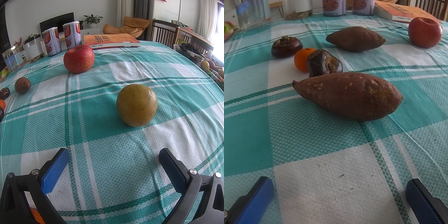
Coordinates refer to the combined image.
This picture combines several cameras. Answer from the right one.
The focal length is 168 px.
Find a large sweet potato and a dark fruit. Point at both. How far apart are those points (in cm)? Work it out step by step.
Large sweet potato: pixel (348, 95), depth ≈ 12.7 cm
Dark fruit: pixel (323, 62), depth ≈ 15.8 cm
Difference in the image plane ≈ 4.8 cm
Depth difference = 15.8 - 12.7 = 3.1 cm
Straight-line distance = √(difference in the image plane² + depth difference²) = √(4.8² + 3.1²) = 5.7 cm
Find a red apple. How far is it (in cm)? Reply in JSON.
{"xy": [425, 32], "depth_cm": 23.1}
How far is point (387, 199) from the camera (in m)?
0.106
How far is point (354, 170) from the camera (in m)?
0.119
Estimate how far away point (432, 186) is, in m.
0.109
